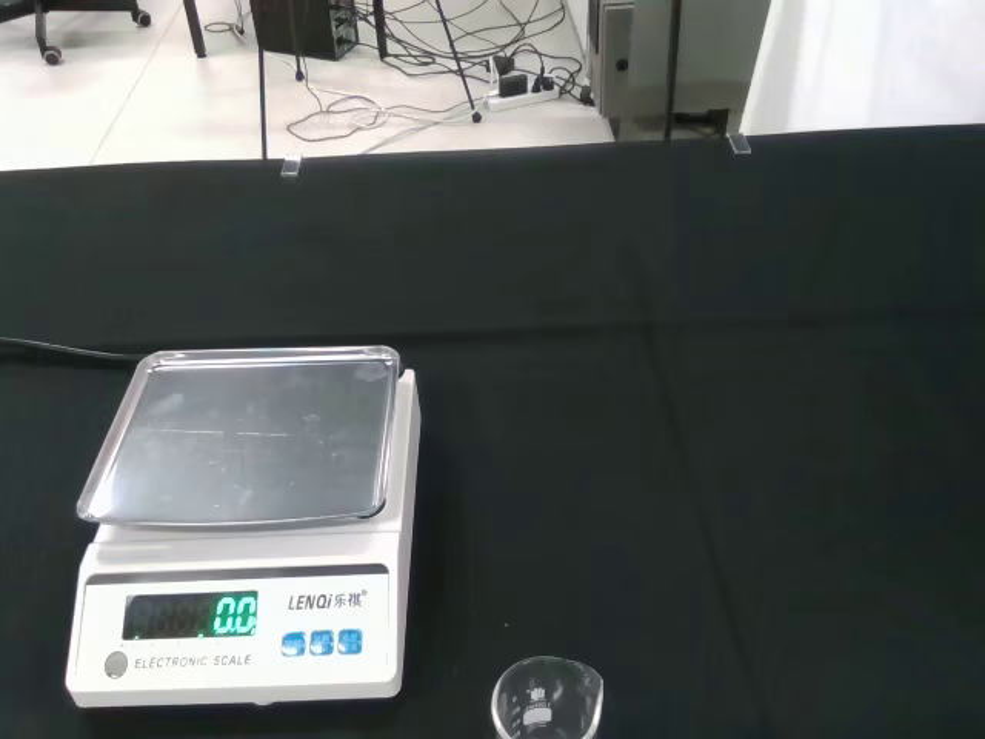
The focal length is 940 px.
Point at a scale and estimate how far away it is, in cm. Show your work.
Position in the image: (243, 573)
Edges: (99, 527), (411, 527)
Size in pixels = 411 - 99 = 312 px
Actual size: about 18.8 cm
Depth = focal length * actual size / size in pixels = 940 * 18.8 / 312 = 56.6 cm
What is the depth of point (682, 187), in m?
0.976
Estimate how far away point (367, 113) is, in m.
2.631
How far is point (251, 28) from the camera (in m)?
3.105
